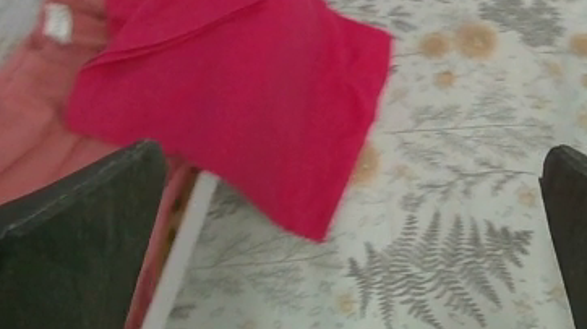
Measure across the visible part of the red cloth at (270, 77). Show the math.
Physical size ≈ 25.1 cm
Edge pixels: (107, 1), (370, 124)
Size in pixels = sqrt((370 - 107)^2 + (124 - 1)^2) = 290 px
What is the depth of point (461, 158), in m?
0.56
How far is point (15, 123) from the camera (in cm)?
51.8
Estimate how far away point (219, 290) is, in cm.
51.5
